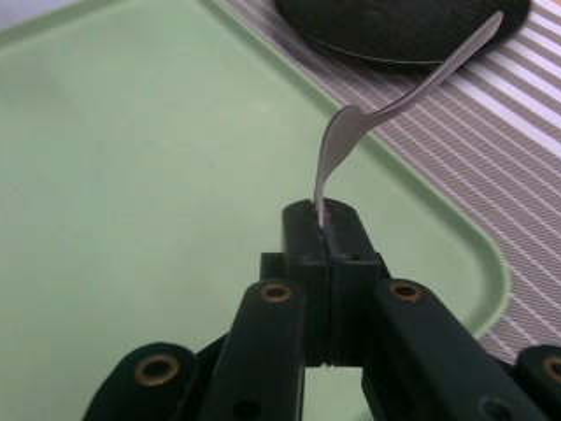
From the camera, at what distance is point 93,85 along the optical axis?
28.3cm

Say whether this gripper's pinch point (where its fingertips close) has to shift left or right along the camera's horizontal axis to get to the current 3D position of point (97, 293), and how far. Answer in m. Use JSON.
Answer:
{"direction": "left", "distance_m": 0.106}

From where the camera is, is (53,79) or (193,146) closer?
(193,146)

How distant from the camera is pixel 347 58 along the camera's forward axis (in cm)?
29.6

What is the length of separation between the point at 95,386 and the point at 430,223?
0.627 ft

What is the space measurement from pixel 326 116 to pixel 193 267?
0.132 m

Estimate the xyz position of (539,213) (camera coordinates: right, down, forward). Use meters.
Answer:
(0.152, 0.002, 0.222)

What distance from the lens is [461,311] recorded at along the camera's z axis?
19.0 cm

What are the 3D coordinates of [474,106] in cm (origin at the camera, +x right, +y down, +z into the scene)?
(13.7, -7.4, 26.8)

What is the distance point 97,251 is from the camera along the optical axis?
0.213m

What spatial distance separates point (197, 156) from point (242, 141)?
0.103 feet

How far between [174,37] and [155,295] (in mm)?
217

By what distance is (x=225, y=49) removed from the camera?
0.984ft

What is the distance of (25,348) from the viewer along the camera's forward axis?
7.35 inches

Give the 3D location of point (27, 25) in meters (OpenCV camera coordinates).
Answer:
(-0.207, -0.151, 0.309)

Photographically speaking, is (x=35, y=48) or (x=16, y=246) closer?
(x=16, y=246)

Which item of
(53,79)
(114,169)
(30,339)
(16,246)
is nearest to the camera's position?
(30,339)

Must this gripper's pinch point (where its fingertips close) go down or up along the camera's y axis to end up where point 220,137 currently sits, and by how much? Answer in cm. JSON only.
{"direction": "up", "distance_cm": 5.5}

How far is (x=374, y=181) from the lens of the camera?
0.232 meters

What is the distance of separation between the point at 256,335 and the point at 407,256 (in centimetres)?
16.3

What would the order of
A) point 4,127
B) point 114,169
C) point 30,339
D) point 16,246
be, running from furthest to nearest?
1. point 4,127
2. point 114,169
3. point 16,246
4. point 30,339

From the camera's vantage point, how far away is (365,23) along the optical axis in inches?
12.03

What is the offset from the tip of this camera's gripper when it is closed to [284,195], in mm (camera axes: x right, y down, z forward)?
(-6, -15, 117)

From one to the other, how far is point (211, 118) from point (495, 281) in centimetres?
19.8

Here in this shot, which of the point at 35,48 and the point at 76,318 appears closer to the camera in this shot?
the point at 76,318

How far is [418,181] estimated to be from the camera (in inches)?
8.67

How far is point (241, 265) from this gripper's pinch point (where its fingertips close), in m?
0.102
